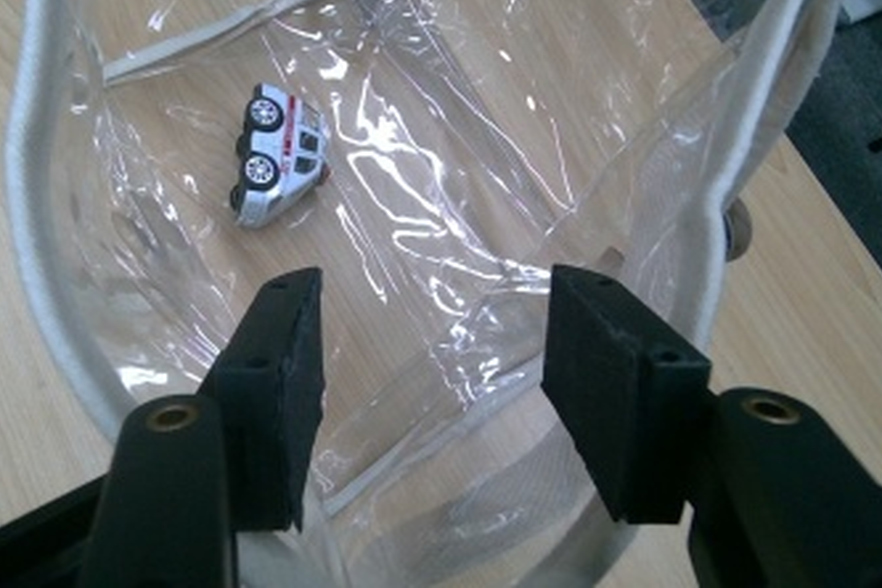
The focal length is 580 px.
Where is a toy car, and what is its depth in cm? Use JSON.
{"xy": [282, 154], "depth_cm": 25.2}
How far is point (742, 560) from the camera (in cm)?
6.1
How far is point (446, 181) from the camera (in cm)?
31.1
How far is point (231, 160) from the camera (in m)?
0.291
